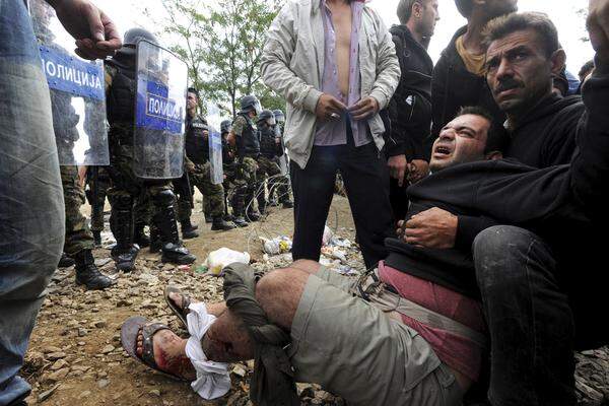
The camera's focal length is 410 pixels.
1. how far away is the white cloth wrapped around foot from the camera in this shot
Answer in meters. Just the number.
1.28
2. Camera-to-transparent riot shield at pixel (159, 113) range? Answer in meters. Just the number.
2.53
3. What depth would a depth sensor at the camera report for the camouflage trousers at pixel (73, 213)? Answer in meters. Just the number.
2.18
